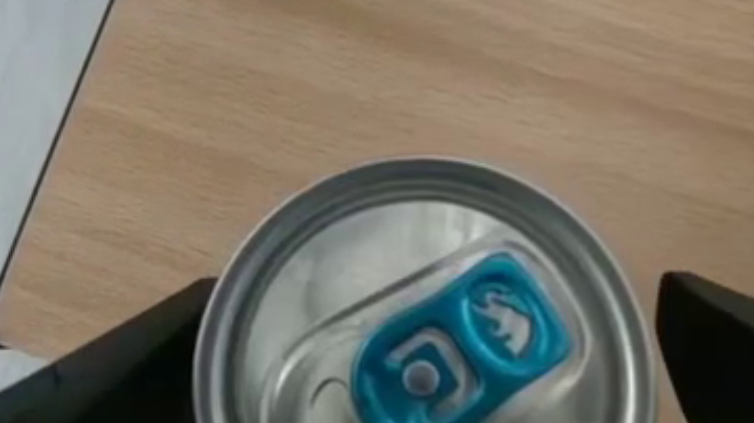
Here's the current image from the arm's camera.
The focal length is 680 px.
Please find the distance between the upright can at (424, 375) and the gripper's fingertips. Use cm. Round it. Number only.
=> 3
